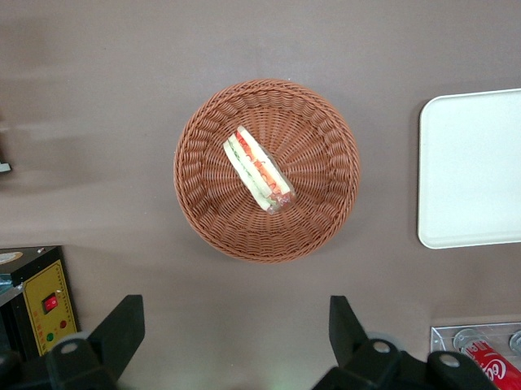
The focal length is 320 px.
to line up with the gripper, the round reddish-brown woven basket near (326, 218) should go in the frame to the left.
Gripper direction (vertical, image) to get away from the sandwich: down.
